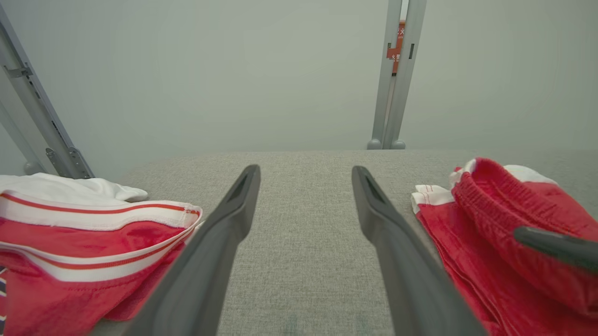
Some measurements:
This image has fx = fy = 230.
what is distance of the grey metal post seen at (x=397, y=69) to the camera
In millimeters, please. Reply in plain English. In camera coordinates, the grey metal post seen at (x=397, y=69) has a depth of 567 mm.
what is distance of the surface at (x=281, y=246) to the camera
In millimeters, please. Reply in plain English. In camera coordinates, the surface at (x=281, y=246) has a depth of 211 mm.
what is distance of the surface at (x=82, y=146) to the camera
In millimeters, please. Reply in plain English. In camera coordinates, the surface at (x=82, y=146) has a depth of 726 mm.
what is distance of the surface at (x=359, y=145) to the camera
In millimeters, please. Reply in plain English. In camera coordinates, the surface at (x=359, y=145) has a depth of 684 mm.
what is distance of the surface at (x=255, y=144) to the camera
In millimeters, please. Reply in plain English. In camera coordinates, the surface at (x=255, y=144) has a depth of 696 mm.
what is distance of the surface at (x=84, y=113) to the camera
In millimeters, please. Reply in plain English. In camera coordinates, the surface at (x=84, y=113) has a depth of 663 mm.
